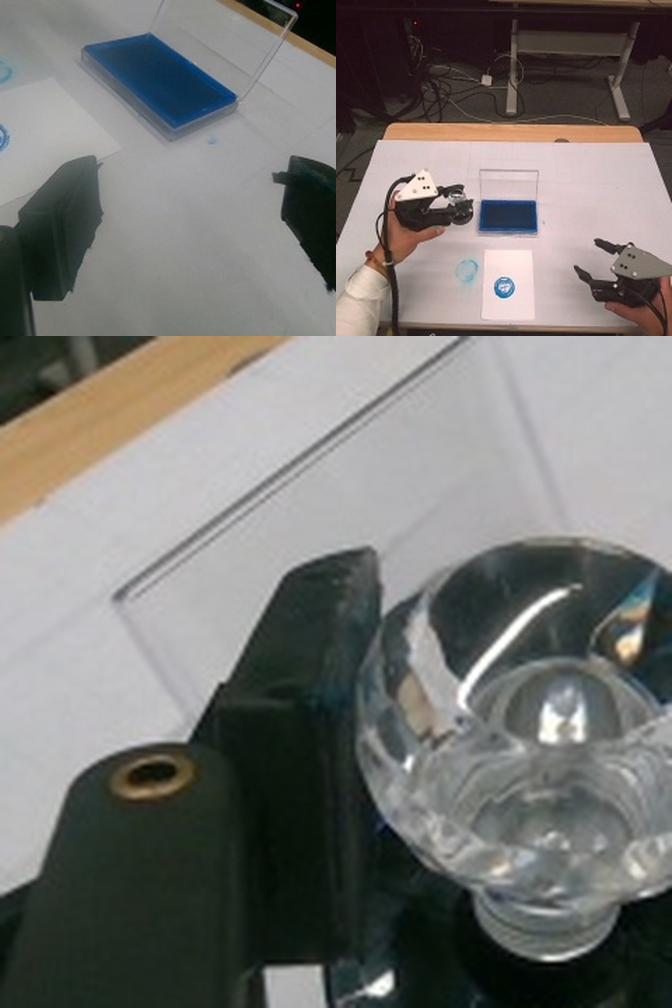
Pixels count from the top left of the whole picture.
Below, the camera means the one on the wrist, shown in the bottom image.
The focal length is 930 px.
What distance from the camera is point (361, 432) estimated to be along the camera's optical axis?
240mm

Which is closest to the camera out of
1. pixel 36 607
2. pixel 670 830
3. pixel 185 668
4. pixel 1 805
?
pixel 670 830

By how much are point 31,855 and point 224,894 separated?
22.7 centimetres

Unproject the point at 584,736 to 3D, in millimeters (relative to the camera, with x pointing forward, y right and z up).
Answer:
(87, 24, -6)

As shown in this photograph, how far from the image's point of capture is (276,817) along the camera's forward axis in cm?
8.5

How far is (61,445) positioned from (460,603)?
406mm

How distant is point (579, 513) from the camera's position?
345 mm

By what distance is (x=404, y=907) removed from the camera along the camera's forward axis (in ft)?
0.36

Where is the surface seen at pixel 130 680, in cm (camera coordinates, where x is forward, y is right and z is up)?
(32.1, -6.6, -0.3)

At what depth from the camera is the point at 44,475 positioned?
44.8 cm

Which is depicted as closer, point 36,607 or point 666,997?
point 666,997

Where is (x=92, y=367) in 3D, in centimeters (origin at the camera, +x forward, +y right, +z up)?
(176.8, -42.8, 54.7)

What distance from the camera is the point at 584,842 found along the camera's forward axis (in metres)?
0.08

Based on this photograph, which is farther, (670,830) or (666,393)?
(666,393)

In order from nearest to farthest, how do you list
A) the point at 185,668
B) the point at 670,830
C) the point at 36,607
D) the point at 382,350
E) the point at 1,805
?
the point at 670,830, the point at 185,668, the point at 1,805, the point at 36,607, the point at 382,350

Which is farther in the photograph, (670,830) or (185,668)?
(185,668)

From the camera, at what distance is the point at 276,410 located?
0.43 meters

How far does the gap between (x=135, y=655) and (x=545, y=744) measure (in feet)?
0.85

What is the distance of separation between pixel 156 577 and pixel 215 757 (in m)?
0.13

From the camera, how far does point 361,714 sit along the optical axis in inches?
3.58

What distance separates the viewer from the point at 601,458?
0.37 meters

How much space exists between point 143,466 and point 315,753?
13.76 inches
